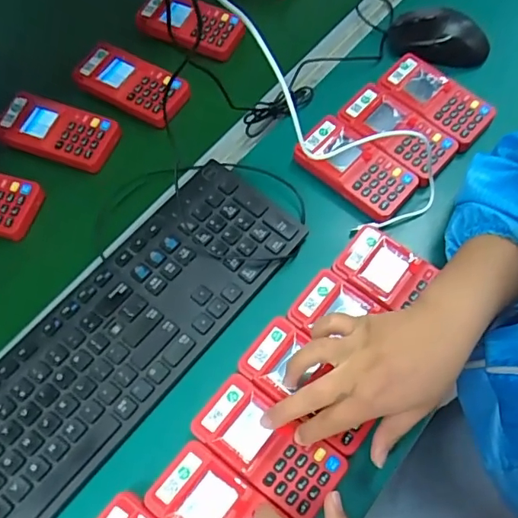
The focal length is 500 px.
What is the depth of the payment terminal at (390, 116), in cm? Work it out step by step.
Edge pixels: (354, 95), (443, 169)
Physical size ≈ 12.0 cm
Apparent size = √((443 - 354)² + (169 - 95)²) = 116 px
Depth = focal length × physical size / apparent size = 500 × 12.0 / 116 = 51.7 cm
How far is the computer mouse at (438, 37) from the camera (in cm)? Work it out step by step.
Edge pixels: (388, 28), (490, 48)
Physical size ≈ 11.8 cm
Apparent size = √((490 - 388)² + (48 - 28)²) = 104 px
Depth = focal length × physical size / apparent size = 500 × 11.8 / 104 = 56.7 cm
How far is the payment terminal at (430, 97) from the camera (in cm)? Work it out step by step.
Edge pixels: (397, 60), (482, 133)
Physical size ≈ 11.4 cm
Apparent size = √((482 - 397)² + (133 - 60)²) = 112 px
Depth = focal length × physical size / apparent size = 500 × 11.4 / 112 = 50.9 cm
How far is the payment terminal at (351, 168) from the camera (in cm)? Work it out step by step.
Edge pixels: (306, 133), (403, 204)
Physical size ≈ 12.2 cm
Apparent size = √((403 - 306)² + (204 - 133)²) = 120 px
Depth = focal length × physical size / apparent size = 500 × 12.2 / 120 = 50.8 cm
